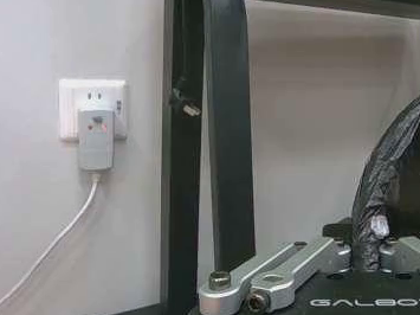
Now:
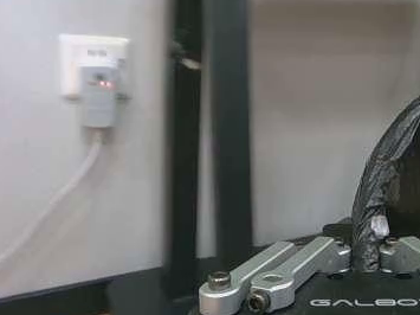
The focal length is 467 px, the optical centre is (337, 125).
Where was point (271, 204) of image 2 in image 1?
[267, 237]
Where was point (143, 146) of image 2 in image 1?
[141, 185]
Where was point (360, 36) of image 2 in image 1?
[351, 69]
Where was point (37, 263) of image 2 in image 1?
[34, 306]
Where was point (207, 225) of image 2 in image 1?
[204, 260]
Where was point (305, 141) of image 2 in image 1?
[300, 173]
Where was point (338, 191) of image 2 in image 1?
[333, 221]
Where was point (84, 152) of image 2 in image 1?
[81, 194]
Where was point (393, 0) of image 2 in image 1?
[382, 34]
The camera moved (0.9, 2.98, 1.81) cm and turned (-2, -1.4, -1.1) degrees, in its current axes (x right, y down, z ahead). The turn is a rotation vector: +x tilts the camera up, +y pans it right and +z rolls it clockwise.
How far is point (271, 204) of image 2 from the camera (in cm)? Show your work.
Match in image 1: (267, 237)
Lens distortion: small
Corrected for the turn = (267, 237) rotated by (2, 1.4, 1.1) degrees = (277, 218)
Disparity in y = 218 − 204 = 14 px
Pixels from centre = 218 − 125 = 93 px
Depth = (focal length × move down − pixels from centre × move ahead) ÷ disparity = (467 × 2.98 − 93 × 1.81) ÷ 14 = (1391.66 − 168.33) ÷ 14 = 1223.33 ÷ 14 = 87.4 cm
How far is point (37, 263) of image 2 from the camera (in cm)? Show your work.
Match in image 1: (34, 306)
Lens distortion: too large to triangulate
Estimated depth ≈ 66.9 cm
